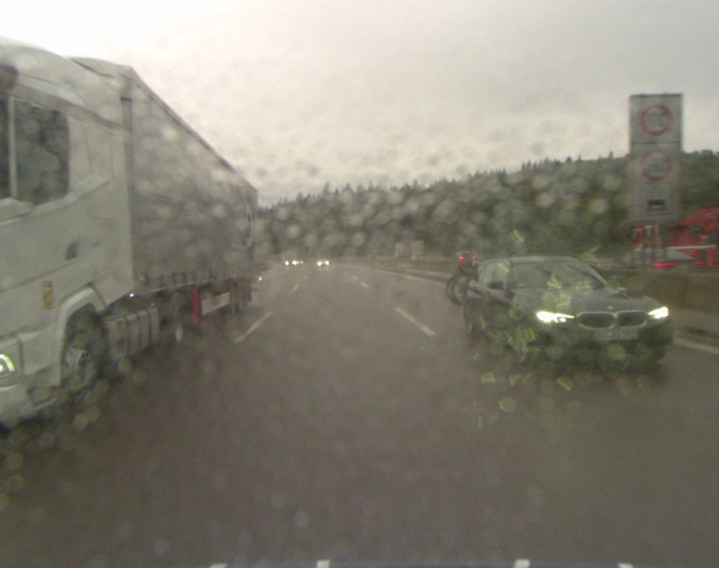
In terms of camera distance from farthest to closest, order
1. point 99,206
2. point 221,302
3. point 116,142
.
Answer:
point 221,302 > point 116,142 > point 99,206

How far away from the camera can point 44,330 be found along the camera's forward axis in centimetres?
502

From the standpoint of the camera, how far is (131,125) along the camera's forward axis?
7332mm

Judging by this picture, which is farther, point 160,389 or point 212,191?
point 212,191

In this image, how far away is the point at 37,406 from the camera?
506 cm

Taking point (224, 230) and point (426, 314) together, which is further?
point (426, 314)

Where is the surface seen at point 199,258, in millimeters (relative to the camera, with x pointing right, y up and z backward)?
(-3105, 495, -10895)

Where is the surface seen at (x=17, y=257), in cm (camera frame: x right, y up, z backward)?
(-283, 22, -464)

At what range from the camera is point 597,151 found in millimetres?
13969

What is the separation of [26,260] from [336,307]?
14.1 metres

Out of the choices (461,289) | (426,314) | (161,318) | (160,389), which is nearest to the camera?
(160,389)

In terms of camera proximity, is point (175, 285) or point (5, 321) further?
point (175, 285)

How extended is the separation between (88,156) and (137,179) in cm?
139

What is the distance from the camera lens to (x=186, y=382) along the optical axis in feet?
26.1

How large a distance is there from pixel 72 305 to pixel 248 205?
12767mm

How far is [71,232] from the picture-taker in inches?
219

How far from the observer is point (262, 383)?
7.82 m

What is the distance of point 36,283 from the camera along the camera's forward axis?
492cm

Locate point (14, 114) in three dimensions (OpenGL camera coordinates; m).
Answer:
(-2.91, 1.41, -4.69)

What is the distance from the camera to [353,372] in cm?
865

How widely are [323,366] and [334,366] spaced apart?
0.18 metres

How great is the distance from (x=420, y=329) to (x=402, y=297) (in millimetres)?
9723

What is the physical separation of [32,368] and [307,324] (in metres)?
9.74
